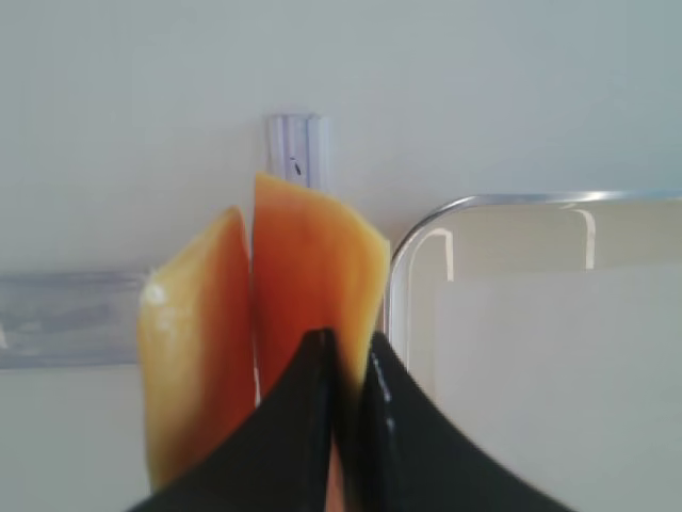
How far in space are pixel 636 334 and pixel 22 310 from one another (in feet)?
0.726

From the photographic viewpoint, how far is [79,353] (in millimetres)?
188

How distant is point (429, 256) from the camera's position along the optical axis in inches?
7.28

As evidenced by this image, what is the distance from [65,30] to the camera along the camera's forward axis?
0.522 feet

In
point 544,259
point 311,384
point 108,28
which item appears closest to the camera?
point 311,384

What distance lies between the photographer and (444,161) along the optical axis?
175 millimetres

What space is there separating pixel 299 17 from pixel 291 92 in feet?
0.073

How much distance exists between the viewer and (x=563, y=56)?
16.6 cm

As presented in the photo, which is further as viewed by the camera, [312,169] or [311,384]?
[312,169]

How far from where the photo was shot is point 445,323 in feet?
0.631

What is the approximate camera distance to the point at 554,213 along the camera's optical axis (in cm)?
18.2

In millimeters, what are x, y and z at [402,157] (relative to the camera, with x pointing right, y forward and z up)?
(20, 174, 25)

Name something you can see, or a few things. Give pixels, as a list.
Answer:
- twin slice [197,331]
- cheese [320,267]

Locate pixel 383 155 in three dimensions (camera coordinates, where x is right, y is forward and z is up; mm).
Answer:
(14, 173, 26)

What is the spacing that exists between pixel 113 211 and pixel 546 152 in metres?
0.145

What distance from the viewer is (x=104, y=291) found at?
182 mm

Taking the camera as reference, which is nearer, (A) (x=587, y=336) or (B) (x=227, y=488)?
(B) (x=227, y=488)

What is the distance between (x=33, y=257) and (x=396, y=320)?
0.127 m
